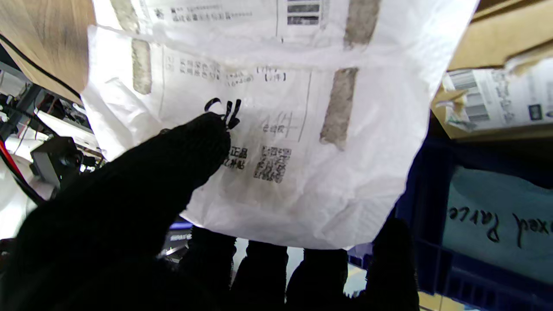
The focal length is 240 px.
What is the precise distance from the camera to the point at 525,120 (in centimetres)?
13.5

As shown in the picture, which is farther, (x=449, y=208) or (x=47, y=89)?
(x=47, y=89)

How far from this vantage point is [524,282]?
7.46 inches

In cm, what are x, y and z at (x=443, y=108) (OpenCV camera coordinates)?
(11.4, -3.3, 14.9)

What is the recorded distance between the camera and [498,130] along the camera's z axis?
0.150 m

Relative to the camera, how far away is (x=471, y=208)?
0.216m

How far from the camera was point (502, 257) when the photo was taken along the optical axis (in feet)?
0.666

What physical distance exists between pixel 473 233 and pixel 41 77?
2.710 feet

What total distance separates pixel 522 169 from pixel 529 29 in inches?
7.47

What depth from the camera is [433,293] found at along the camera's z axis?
0.623ft

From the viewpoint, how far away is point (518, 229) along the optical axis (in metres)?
0.209

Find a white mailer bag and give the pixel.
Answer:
(277, 129)

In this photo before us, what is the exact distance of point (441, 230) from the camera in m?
0.199

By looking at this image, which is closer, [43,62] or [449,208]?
[449,208]

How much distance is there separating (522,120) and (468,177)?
0.102 m

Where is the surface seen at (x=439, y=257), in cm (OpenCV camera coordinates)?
(14.4, 8.1, 19.4)

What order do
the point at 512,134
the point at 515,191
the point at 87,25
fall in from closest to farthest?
the point at 512,134, the point at 515,191, the point at 87,25

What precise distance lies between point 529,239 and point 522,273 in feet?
0.107
